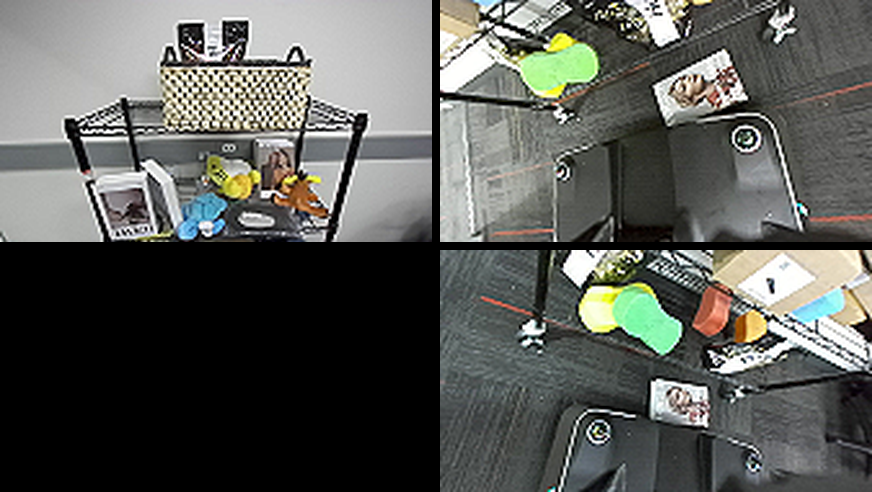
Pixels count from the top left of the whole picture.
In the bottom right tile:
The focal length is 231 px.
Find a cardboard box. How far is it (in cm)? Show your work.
Position in the image: (767, 271)
Opposite edges: (719, 282), (847, 282)
Apparent size = 847 - 719 = 128 px
Physical size ≈ 18.6 cm
Depth = focal length × physical size / apparent size = 231 × 18.6 / 128 = 33.6 cm
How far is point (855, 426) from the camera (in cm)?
173.9
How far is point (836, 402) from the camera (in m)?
1.659
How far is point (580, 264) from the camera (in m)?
0.580
